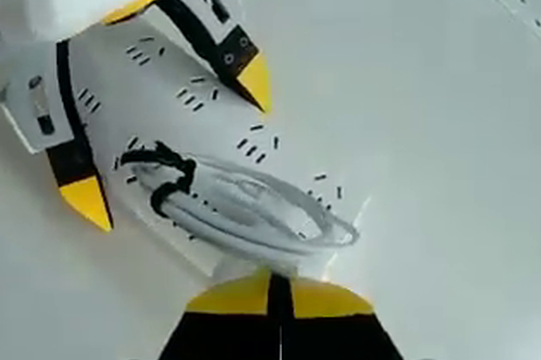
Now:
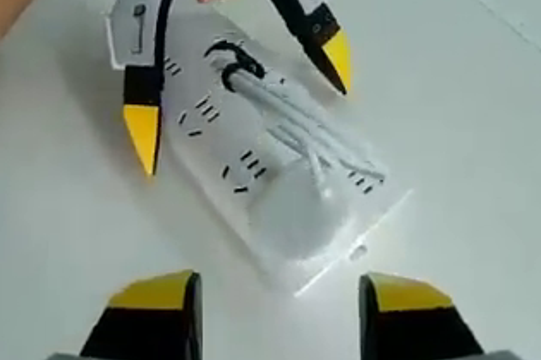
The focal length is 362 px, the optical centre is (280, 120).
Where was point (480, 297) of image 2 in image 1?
[447, 278]
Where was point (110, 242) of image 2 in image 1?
[83, 303]
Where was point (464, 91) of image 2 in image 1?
[413, 57]
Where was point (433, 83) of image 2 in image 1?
[379, 52]
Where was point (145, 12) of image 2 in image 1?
[43, 83]
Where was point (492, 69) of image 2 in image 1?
[439, 24]
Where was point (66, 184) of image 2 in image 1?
[19, 251]
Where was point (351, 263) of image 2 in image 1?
[319, 274]
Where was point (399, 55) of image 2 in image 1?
[338, 24]
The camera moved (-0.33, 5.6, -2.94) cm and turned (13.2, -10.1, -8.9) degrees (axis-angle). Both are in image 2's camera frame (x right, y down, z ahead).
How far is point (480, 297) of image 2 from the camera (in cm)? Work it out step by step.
Match in image 1: (447, 278)
Lens distortion: too large to triangulate
Depth ≈ 18.8 cm
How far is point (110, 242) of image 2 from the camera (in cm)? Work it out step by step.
Match in image 1: (83, 303)
Lens distortion: too large to triangulate
Depth ≈ 19.1 cm
